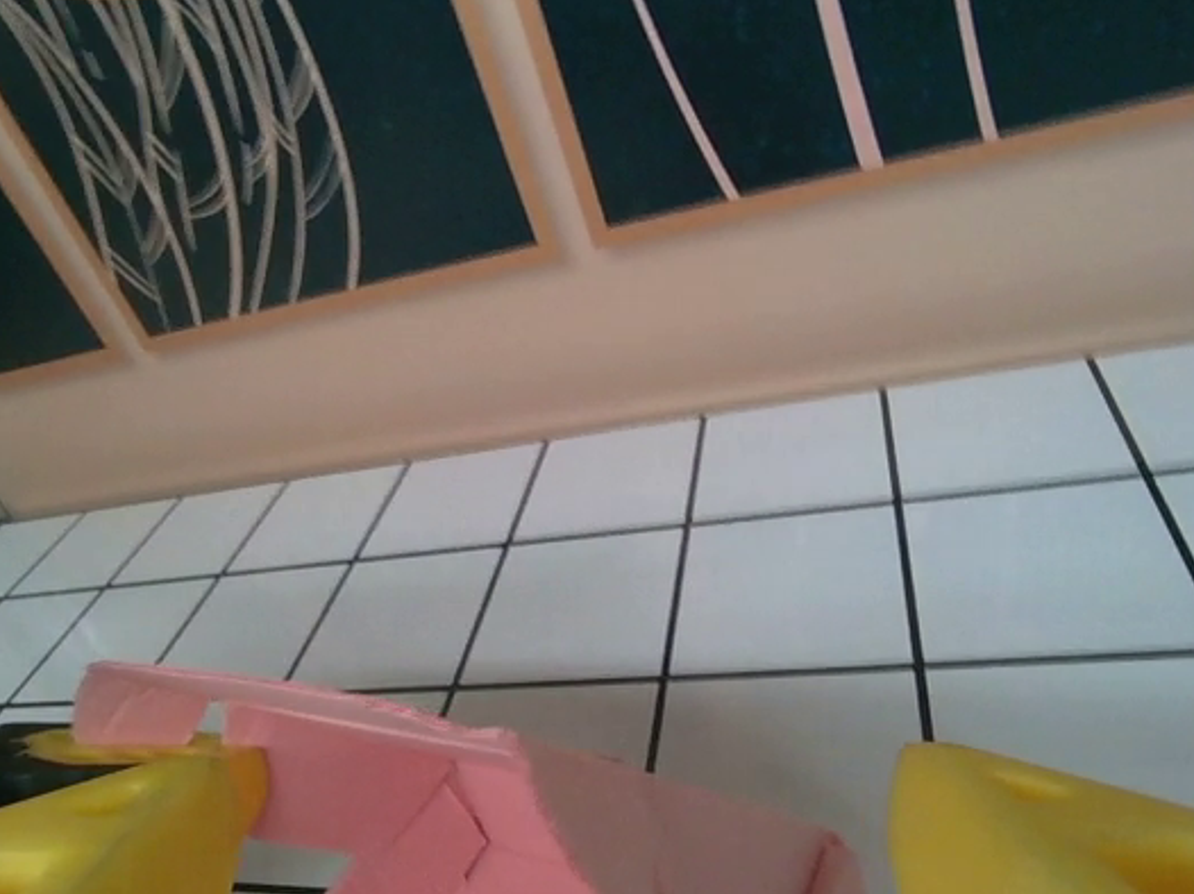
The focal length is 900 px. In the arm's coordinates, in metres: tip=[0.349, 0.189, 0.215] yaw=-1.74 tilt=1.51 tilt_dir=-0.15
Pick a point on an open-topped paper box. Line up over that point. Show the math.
Open-topped paper box: at (561, 890)
Where the gripper would land: below the image
Offset right in the image ≈ -0.060 m
Offset up in the image ≈ 0.123 m
Image right, in the arm's axes = (cos(yaw), sin(yaw)) = (cos(-1.74), sin(-1.74)) = (-0.168, -0.986)
Image up, in the arm's axes = (-sin(yaw), cos(yaw)) = (0.986, -0.168)
Move = offset right × image right + offset up × image up = -0.060 × (-0.168, -0.986) + 0.123 × (0.986, -0.168) = (0.131, 0.038) m
Target = tip + move = (0.349, 0.189) + (0.131, 0.038) = (0.480, 0.227) m
Length of the move = √(0.131² + 0.038²) = 0.136 m
Lined up already (within 0.02 m)? 0.136 ≥ 0.02, so no
